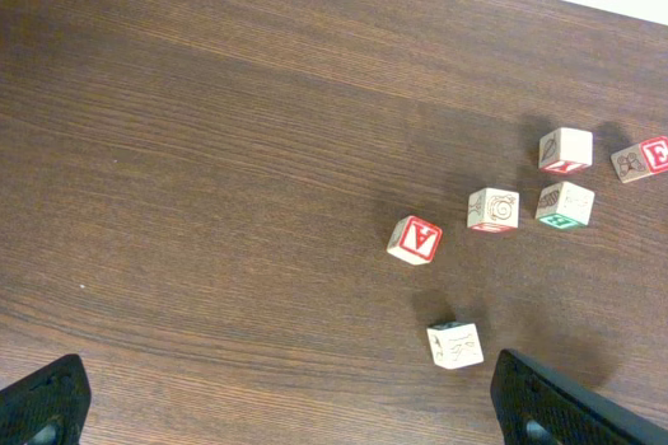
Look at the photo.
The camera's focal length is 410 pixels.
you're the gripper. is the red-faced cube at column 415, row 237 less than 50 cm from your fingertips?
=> yes
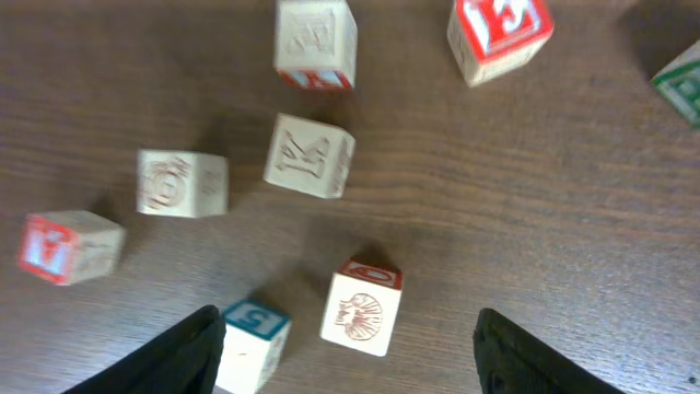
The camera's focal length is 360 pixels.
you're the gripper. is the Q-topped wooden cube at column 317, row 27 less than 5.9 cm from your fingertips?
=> no
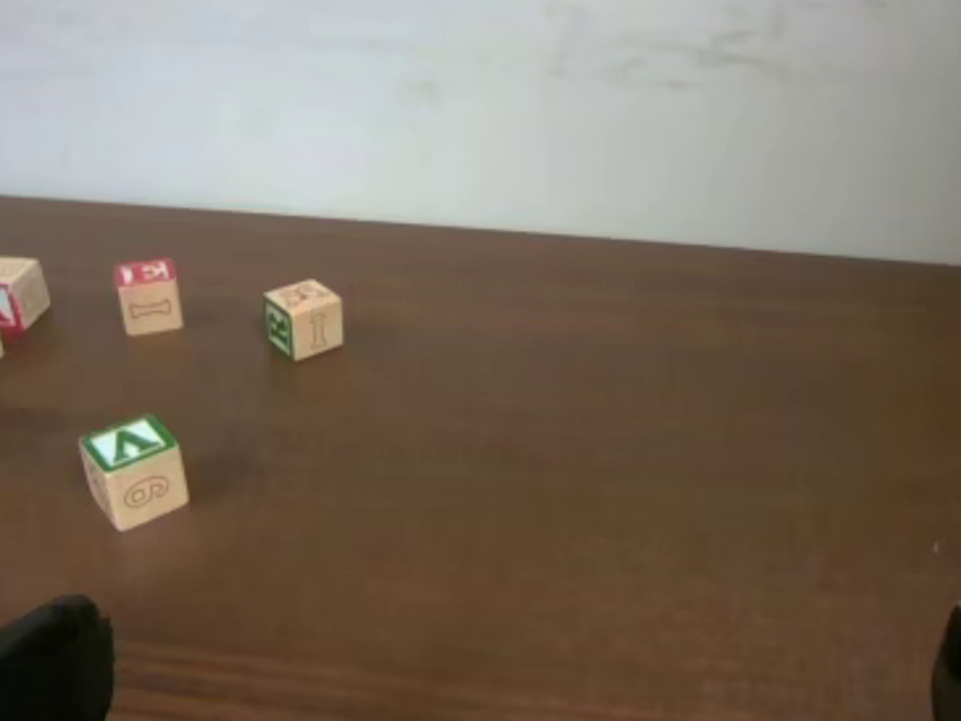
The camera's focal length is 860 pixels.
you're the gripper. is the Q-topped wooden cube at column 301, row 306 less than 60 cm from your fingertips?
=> yes
